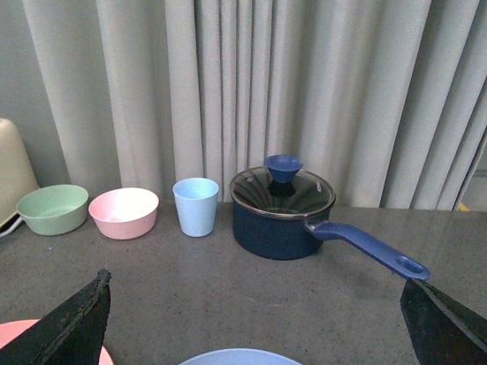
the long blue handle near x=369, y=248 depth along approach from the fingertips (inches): 11.0
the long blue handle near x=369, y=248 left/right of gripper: right
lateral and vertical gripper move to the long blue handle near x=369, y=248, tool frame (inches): right: 6.8 / down: 7.6
